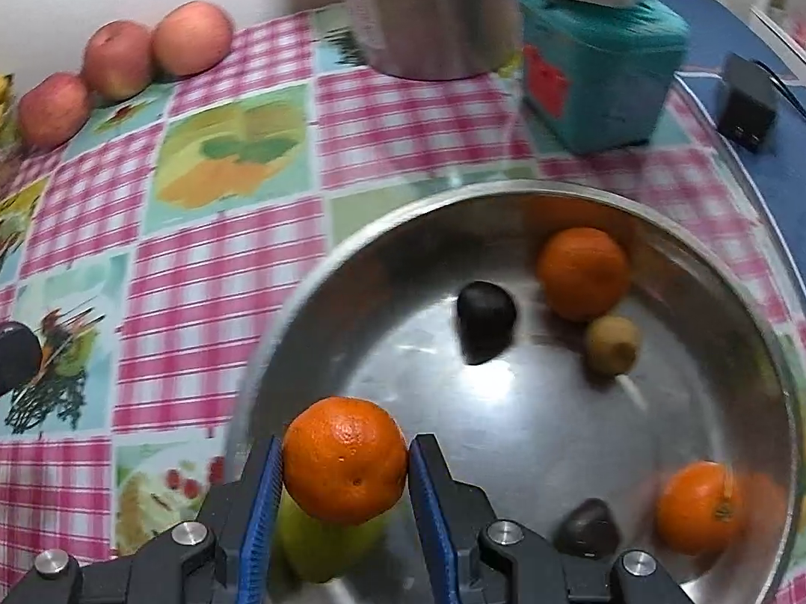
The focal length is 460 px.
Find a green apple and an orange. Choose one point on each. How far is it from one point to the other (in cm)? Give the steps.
Green apple: at (319, 549), depth ≈ 14.7 cm
Orange: at (344, 448), depth ≈ 11.3 cm
Gap in the image plane ≈ 4.8 cm
Depth gap = 14.7 − 11.3 = 3.4 cm
Total distance = √(gap in the image plane² + depth gap²) = √(4.8² + 3.4²) = 5.9 cm
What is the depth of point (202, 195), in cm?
27.3
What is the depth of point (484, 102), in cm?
25.7
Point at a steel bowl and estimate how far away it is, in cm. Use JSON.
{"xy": [527, 424], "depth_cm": 17.6}
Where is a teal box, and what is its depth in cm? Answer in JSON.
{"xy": [602, 67], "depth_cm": 16.6}
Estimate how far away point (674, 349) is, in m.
0.167
